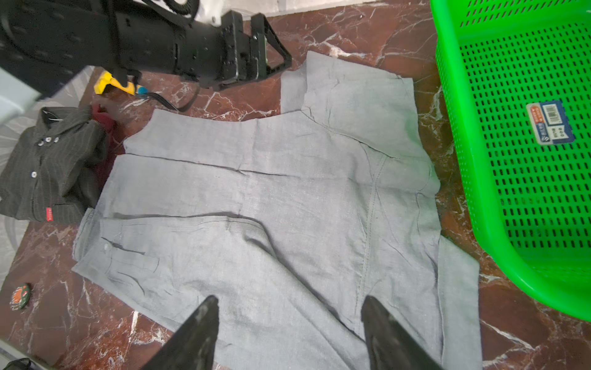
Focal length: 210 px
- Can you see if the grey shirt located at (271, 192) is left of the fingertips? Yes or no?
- yes
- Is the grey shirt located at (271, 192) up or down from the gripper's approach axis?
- The gripper should go down.
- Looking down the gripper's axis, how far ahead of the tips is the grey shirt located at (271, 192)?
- 23.7 centimeters more.
